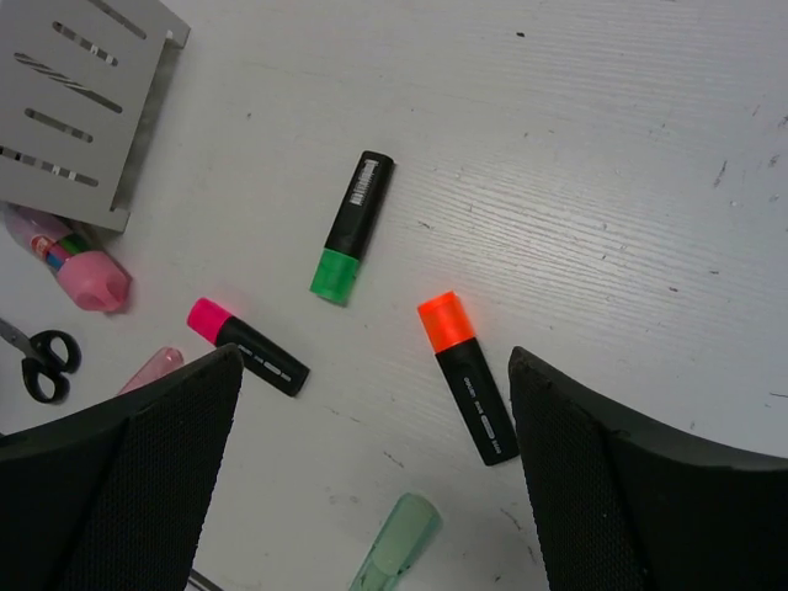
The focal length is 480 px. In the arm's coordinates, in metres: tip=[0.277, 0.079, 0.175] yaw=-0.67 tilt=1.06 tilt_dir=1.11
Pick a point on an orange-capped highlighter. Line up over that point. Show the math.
Orange-capped highlighter: pixel (445, 319)
Spot straight below the gripper: (472, 362)
Error right in the image ≈ -0.017 m
Error up in the image ≈ 0.026 m
Image right, in the arm's axes = (cos(yaw), sin(yaw)) = (cos(-0.67), sin(-0.67)) = (0.784, -0.621)
Image up, in the arm's axes = (-sin(yaw), cos(yaw)) = (0.621, 0.784)
Move = error right * image right + error up * image up = -0.017 * (0.784, -0.621) + 0.026 * (0.621, 0.784) = (0.003, 0.031) m
New position = tip + move = (0.277, 0.079) + (0.003, 0.031) = (0.280, 0.110) m
Length of the move = sqrt(0.003^2 + 0.031^2) = 0.031 m
Lined up before the move (within 0.02 m)? 0.031 >= 0.02, so no
